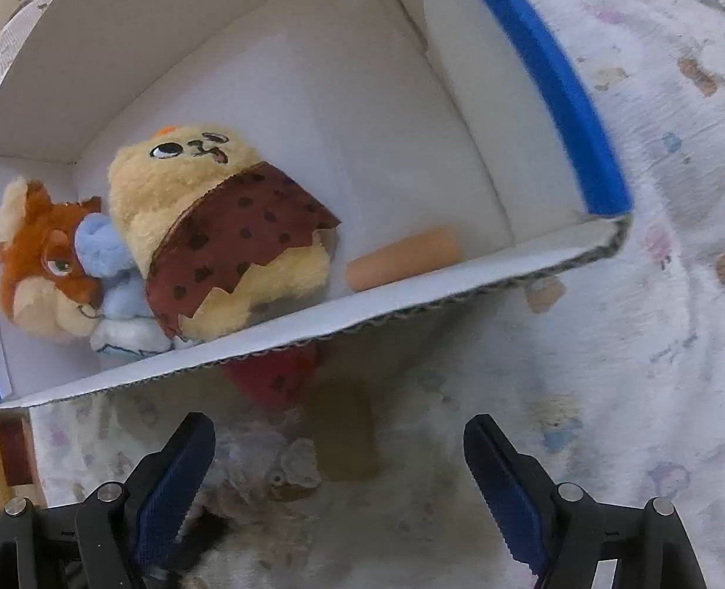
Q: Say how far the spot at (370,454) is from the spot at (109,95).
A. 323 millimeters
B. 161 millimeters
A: A.
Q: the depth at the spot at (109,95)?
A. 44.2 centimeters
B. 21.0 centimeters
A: B.
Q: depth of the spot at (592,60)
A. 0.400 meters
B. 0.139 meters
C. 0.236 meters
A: B.
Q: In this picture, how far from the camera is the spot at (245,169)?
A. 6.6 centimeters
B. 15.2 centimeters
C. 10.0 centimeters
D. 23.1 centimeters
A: B.
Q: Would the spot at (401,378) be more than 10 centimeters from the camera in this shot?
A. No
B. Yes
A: B.
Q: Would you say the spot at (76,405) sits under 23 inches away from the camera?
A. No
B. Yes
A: B.
